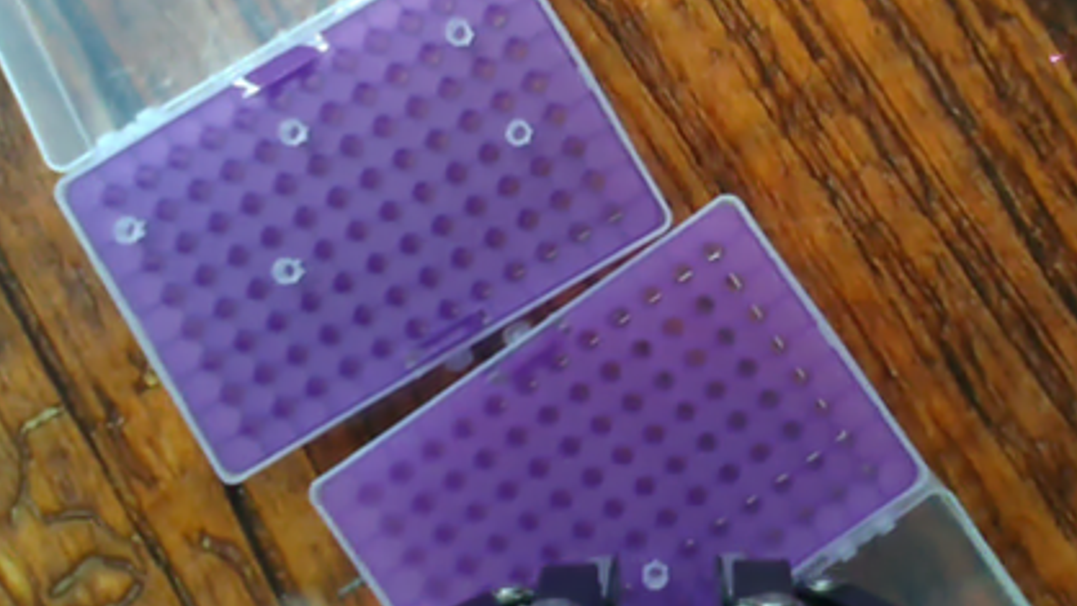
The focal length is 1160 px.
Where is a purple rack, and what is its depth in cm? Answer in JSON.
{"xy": [377, 199], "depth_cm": 27.0}
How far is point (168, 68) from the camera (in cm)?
31.5
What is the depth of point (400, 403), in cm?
30.7
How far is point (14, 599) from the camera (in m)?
0.319
